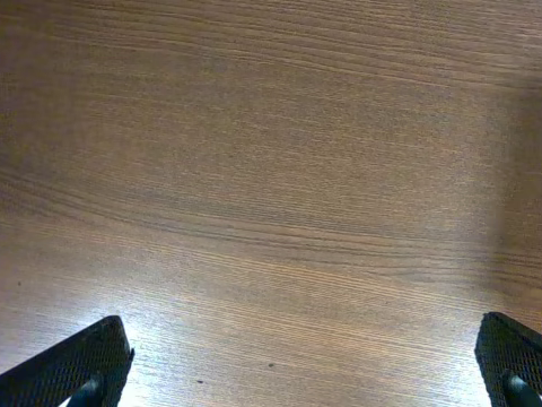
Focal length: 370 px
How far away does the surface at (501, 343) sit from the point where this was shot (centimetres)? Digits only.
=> 7.9
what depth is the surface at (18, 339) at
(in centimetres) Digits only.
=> 40.7
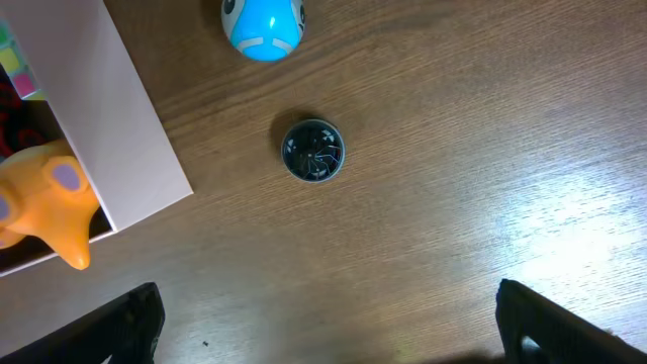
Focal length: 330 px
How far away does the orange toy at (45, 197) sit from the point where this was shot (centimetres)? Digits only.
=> 22.8
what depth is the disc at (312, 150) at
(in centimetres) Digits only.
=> 26.7
